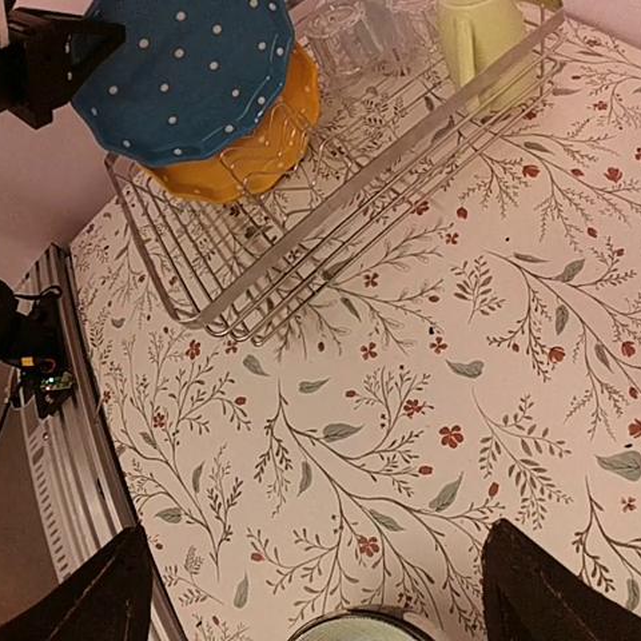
Question: If you kept only the pixel columns with index below width / 2, would the part of the blue dotted plate near column 195, row 76 still be visible?
Answer: yes

Question: If a marble started at the floral cloth near column 522, row 361 and rolled straight toward the right edge of the photo, would it cross the photo's centre line?
Answer: no

Question: Would pushing the pale green mug near column 481, row 30 toward the gripper mean moving it leftward in the camera's view?
Answer: yes

